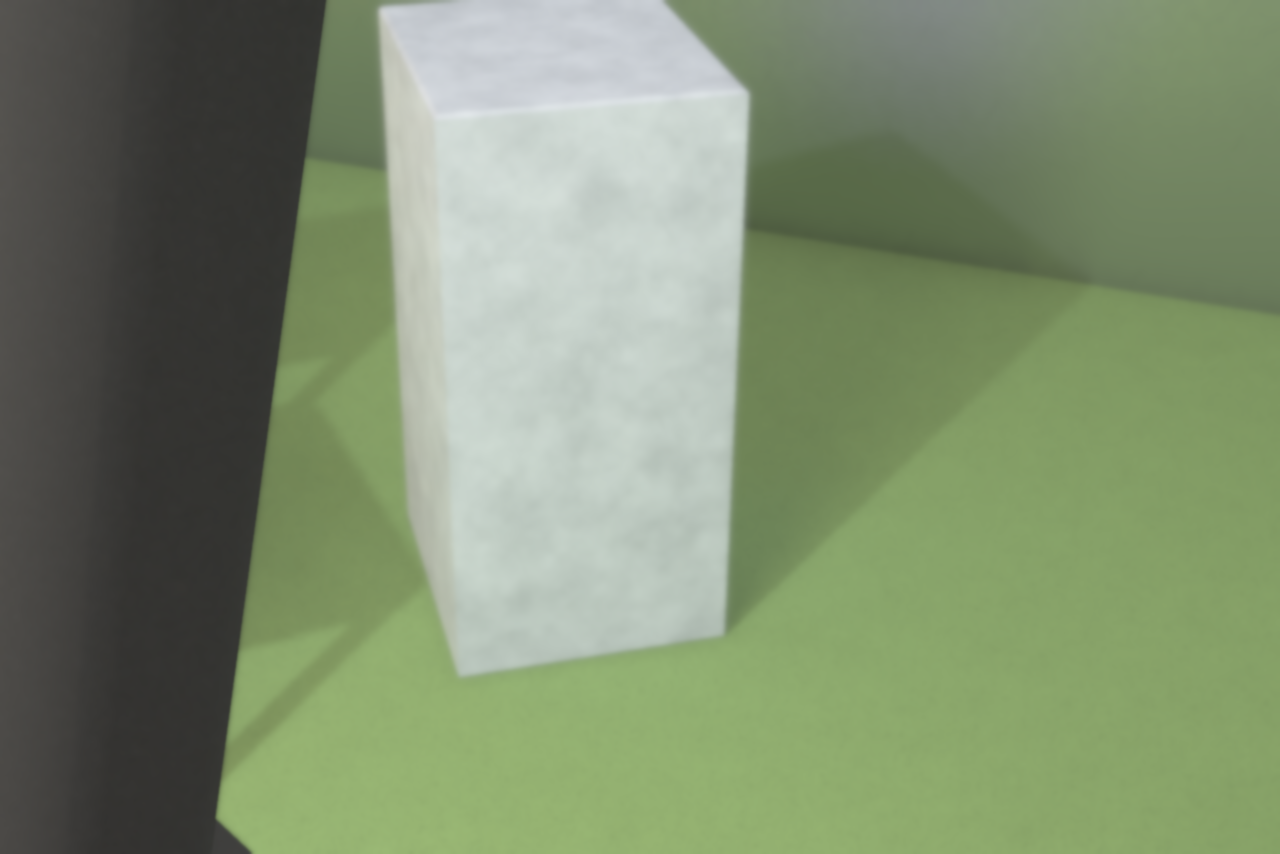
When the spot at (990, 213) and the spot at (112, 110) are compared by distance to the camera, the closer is the spot at (112, 110).
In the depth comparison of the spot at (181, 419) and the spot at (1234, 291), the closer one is the spot at (181, 419).
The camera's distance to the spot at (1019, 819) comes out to 74.9 inches.
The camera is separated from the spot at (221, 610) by 12.5 inches.
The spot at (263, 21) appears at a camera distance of 10.1 inches.
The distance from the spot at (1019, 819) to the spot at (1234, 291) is 51.6 inches.
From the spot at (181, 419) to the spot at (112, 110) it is 2.1 inches.
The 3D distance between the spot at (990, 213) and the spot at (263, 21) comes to 111.3 inches.
